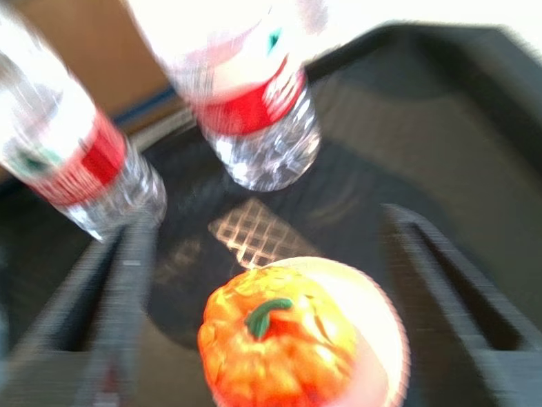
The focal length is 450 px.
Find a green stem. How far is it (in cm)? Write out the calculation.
Pixel: (258, 318)
Endpoints: (249, 332), (282, 298)
Span in the image = sqrt((282 - 249)**2 + (332 - 298)**2) = 47 px
Physical span ~ 2.2 cm
Depth = focal length * physical span / span in the image = 450 * 2.2 / 47 = 21.1 cm
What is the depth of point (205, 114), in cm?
23.6
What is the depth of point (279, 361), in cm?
19.1
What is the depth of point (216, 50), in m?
0.194
